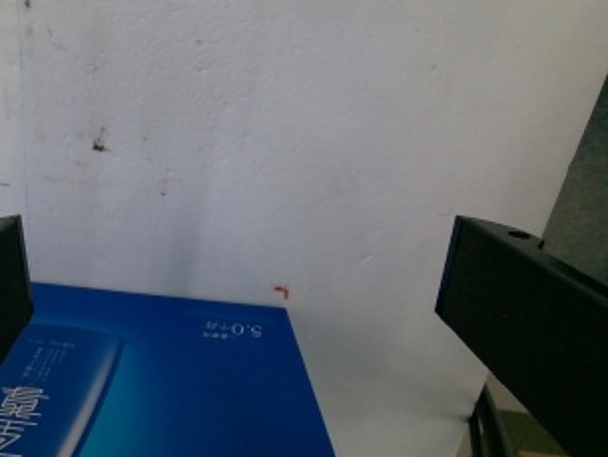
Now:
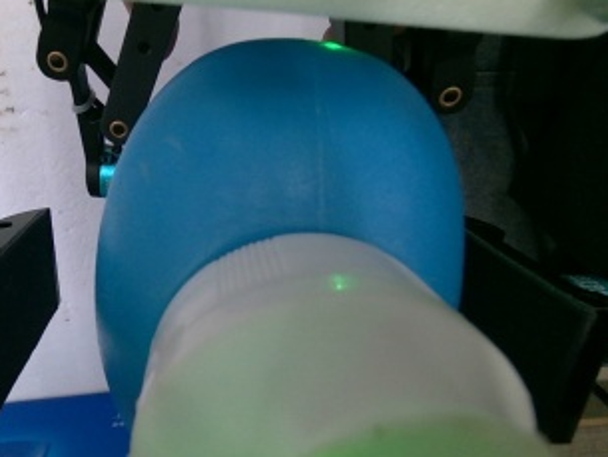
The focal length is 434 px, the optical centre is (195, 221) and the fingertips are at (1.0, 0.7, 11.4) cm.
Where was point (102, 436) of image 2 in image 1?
[190, 344]
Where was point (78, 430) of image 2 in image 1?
[160, 330]
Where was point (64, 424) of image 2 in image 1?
[141, 319]
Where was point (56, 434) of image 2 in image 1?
[131, 328]
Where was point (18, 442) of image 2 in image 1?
[84, 329]
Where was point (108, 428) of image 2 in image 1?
[198, 336]
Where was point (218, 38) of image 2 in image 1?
out of view
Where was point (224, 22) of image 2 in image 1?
out of view
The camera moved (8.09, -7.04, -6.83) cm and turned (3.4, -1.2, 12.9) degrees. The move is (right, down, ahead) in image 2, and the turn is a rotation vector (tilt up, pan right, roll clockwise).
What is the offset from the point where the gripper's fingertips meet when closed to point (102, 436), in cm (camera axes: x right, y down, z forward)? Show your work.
In image 1: (190, 344)
Lens distortion: small
Without the rotation = (190, 344) rotated by (-3.4, 1.2, -12.9) degrees = (230, 369)
Shift in x = 230 - 102 = 128 px
Pixels from centre = 230 - 195 = 35 px
Depth = (focal length * move right - pixels from centre * move ahead) / shift = (434 * 8.09 - 35 * (-6.83)) / 128 = (3511.06 - (-239.05)) / 128 = 3750.11 / 128 = 29.3 cm
Right of the camera = (x - centre x) * depth / focal length = (102 - 195) * 29.3 / 434 = -6.3 cm
Down from the camera = (y - centre y) * depth / focal length = (436 - 221) * 29.3 / 434 = 14.5 cm
From the fingertips = (right, down, depth) - fingertips = (-6.3, 14.5, 29.3) - (1.0, 0.7, 11.4) = (-7.3, 13.8, 17.9) cm
Between the fingers? no
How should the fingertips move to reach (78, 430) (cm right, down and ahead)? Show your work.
In image 1: (160, 330)
Lens distortion: small
Without the rotation = (160, 330) rotated by (-3.4, 1.2, -12.9) degrees = (197, 362)
Shift in x = 197 - 78 = 119 px
Pixels from centre = 197 - 195 = 2 px
Depth = (focal length * move right - pixels from centre * move ahead) / shift = (434 * 8.09 - 2 * (-6.83)) / 119 = (3511.06 - (-13.66)) / 119 = 3524.72 / 119 = 29.6 cm
Right of the camera = (x - centre x) * depth / focal length = (78 - 195) * 29.6 / 434 = -8.0 cm
Down from the camera = (y - centre y) * depth / focal length = (430 - 221) * 29.6 / 434 = 14.3 cm
From the fingertips = (right, down, depth) - fingertips = (-8.0, 14.3, 29.6) - (1.0, 0.7, 11.4) = (-9.0, 13.6, 18.2) cm
Between the fingers? no
